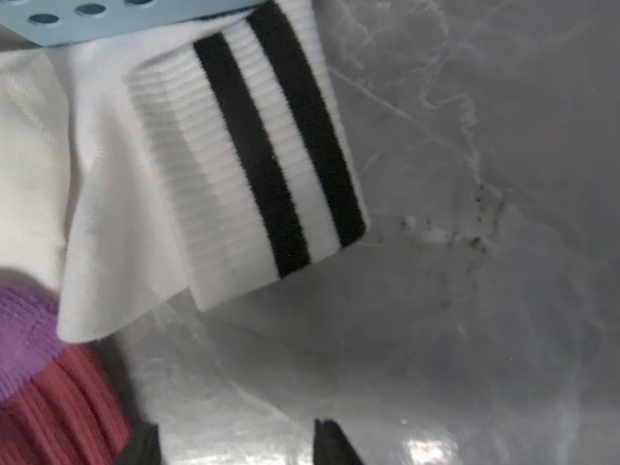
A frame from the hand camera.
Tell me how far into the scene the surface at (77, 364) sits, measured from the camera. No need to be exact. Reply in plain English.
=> The surface at (77, 364) lies at roughly 0.12 m from the camera.
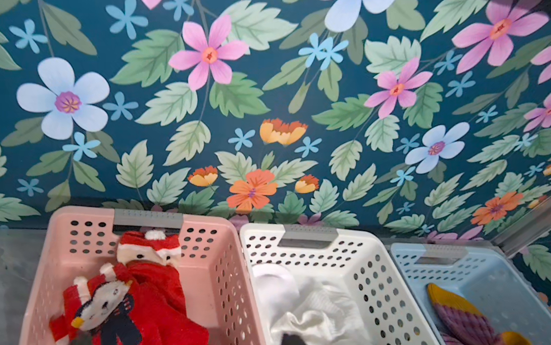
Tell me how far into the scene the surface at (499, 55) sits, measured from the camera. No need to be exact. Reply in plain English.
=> The surface at (499, 55) lies at roughly 0.47 m from the camera.
